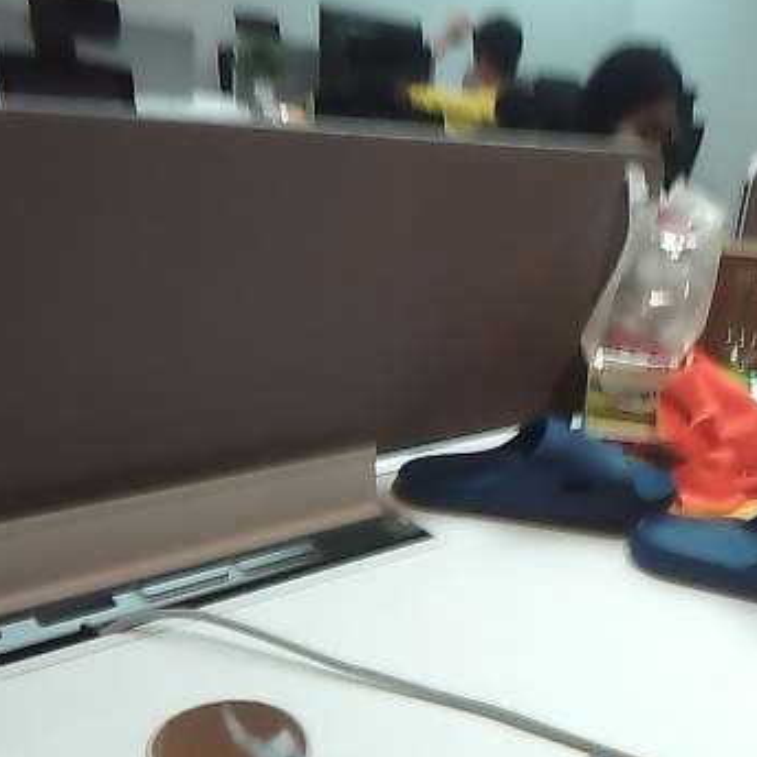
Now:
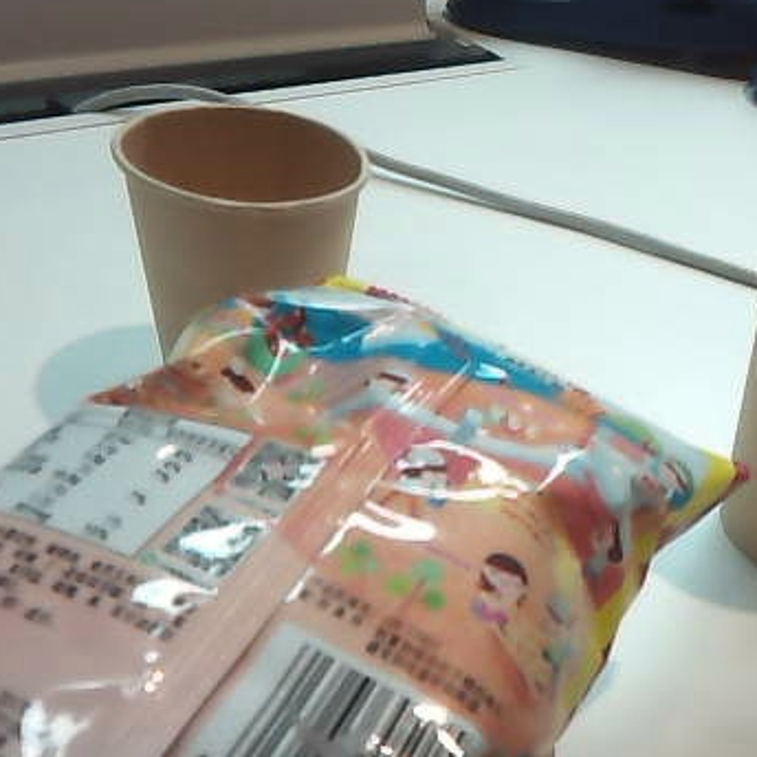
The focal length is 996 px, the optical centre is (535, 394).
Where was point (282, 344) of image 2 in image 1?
out of view
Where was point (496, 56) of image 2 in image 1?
[428, 534]
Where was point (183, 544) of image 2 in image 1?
out of view
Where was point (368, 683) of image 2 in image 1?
out of view
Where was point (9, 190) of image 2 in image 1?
[54, 717]
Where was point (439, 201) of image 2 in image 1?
[374, 693]
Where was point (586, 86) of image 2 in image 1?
[498, 558]
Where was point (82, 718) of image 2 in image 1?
out of view
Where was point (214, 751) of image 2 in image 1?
out of view
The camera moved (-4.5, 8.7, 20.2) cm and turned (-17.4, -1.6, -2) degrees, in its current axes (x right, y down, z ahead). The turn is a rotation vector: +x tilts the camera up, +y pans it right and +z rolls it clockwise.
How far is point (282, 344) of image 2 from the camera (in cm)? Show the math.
Same point in image 1: out of view, so can't triangulate
Estimated depth: about 21.7 cm
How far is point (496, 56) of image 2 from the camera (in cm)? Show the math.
Same point in image 1: (428, 534)
Lens distortion: small
Corrected for the turn = (428, 534) rotated by (17.4, 1.6, 2) degrees = (456, 226)
Disparity in y = 226 - 56 = 170 px
Pixels from centre = 226 - 394 = -168 px
Depth = (focal length * move down - pixels from centre * move ahead) / disparity = (996 * 8.7 - (-168) * 20.2) / 170 = (8665.2 - (-3393.6)) / 170 = 12058.8 / 170 = 70.9 cm
